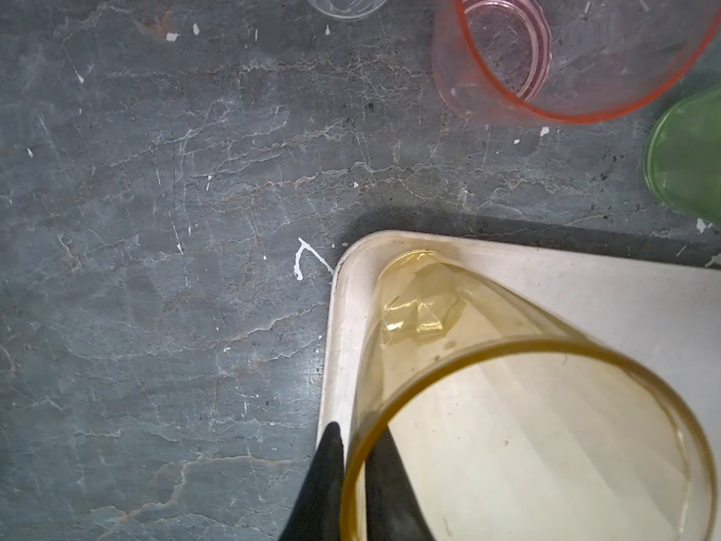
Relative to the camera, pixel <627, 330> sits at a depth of 0.22 m.
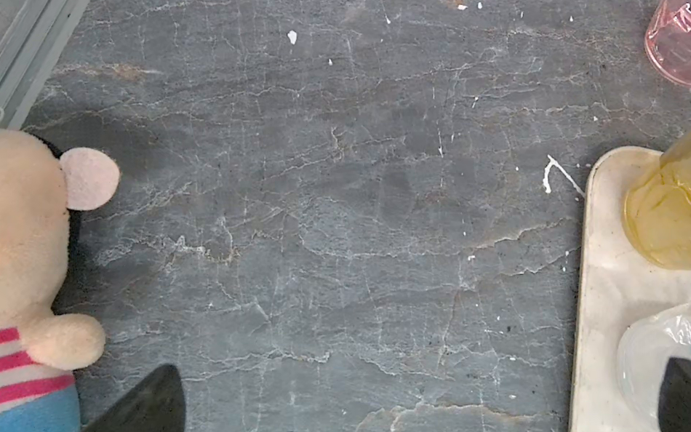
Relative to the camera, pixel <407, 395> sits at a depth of 0.30 m.
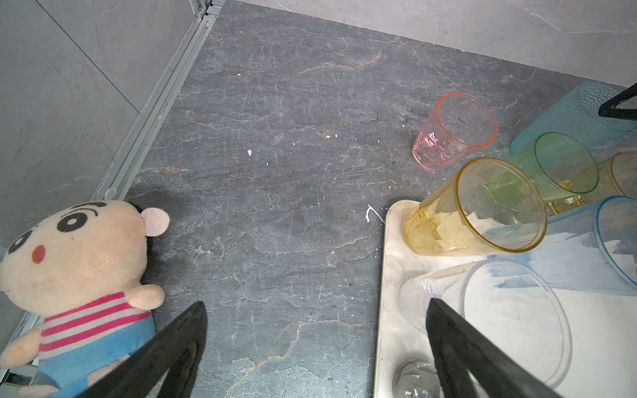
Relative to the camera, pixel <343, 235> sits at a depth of 0.32 m.
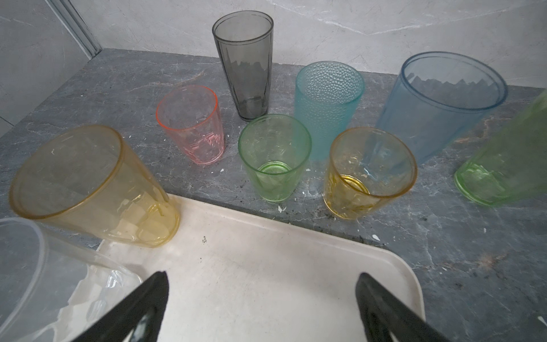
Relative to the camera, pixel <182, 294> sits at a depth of 0.22 m.
